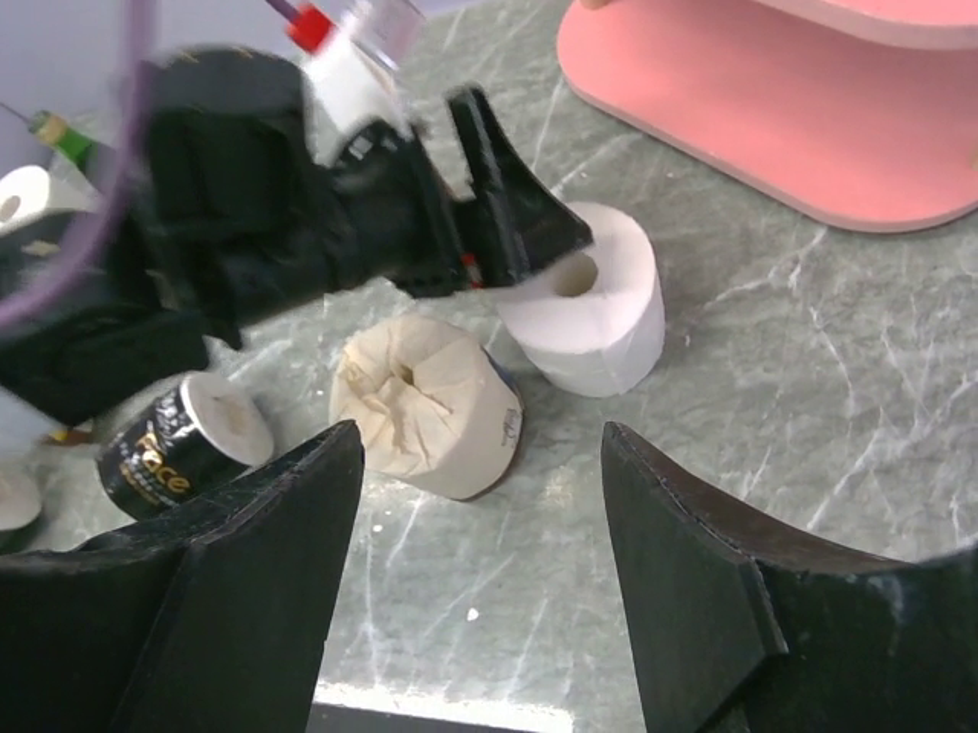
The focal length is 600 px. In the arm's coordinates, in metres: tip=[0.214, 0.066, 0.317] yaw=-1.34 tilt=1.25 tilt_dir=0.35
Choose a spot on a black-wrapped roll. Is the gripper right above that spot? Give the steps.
Black-wrapped roll: pixel (202, 434)
Going straight down, the gripper lands at: (645, 536)
Gap right in the picture ≈ -0.323 m
Gap up in the picture ≈ 0.075 m
Picture right, in the arm's axes = (cos(yaw), sin(yaw)) = (cos(-1.34), sin(-1.34)) = (0.229, -0.973)
Picture up, in the arm's axes = (-sin(yaw), cos(yaw)) = (0.973, 0.229)
Move = gap right * picture right + gap up * picture up = -0.323 * (0.229, -0.973) + 0.075 * (0.973, 0.229) = (-0.001, 0.331) m
Target = tip + move = (0.214, 0.066) + (-0.001, 0.331) = (0.213, 0.397) m
Length of the move = sqrt((-0.001)^2 + 0.331^2) = 0.331 m
Lined up (within 0.02 m)? 0.331 >= 0.02, so no
